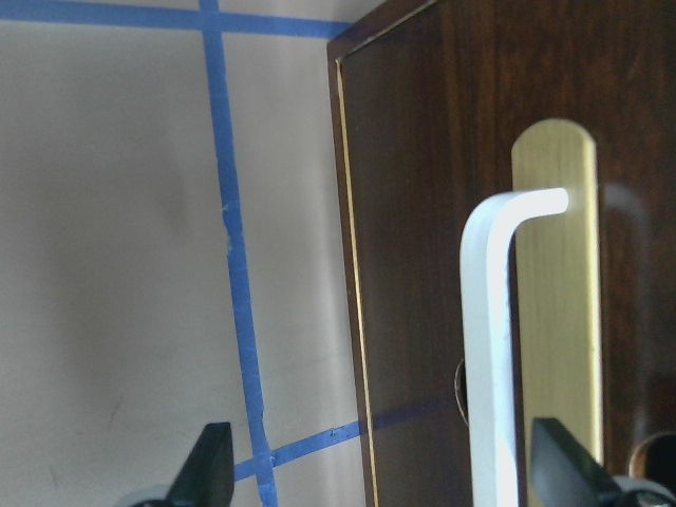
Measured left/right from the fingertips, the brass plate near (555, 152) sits 2.1 in right.
